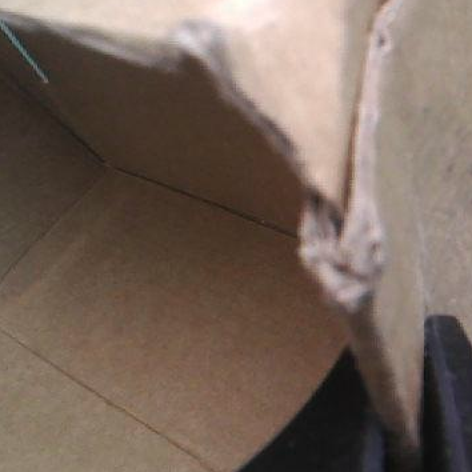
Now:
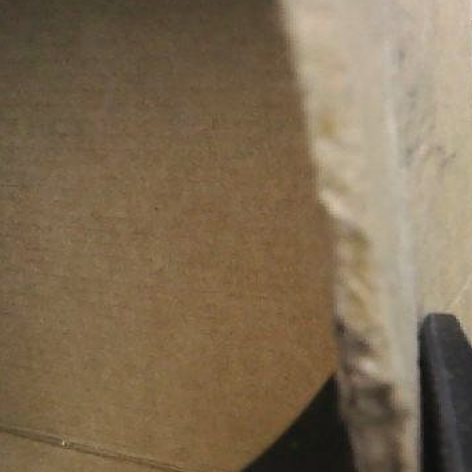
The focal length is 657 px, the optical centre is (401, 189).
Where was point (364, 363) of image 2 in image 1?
moved
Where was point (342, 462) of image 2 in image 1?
on the gripper
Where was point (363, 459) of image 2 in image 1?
on the gripper
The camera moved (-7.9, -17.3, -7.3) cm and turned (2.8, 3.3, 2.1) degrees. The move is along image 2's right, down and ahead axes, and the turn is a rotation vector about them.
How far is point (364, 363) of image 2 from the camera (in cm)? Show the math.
Match in image 1: it moved, so can't triangulate
Estimated depth ~ 9.8 cm
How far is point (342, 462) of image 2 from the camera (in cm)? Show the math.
Match in image 1: it moves with the camera, so can't triangulate
Estimated depth ~ 7.3 cm
